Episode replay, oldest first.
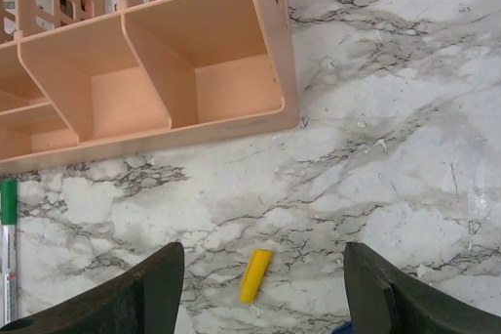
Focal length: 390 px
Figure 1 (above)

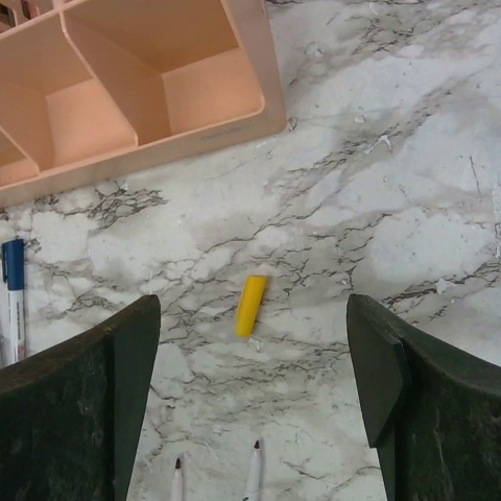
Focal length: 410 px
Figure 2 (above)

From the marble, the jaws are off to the left as seen in the photo.
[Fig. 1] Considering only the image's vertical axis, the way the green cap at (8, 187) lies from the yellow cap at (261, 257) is up.
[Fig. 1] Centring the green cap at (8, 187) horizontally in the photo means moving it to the right.
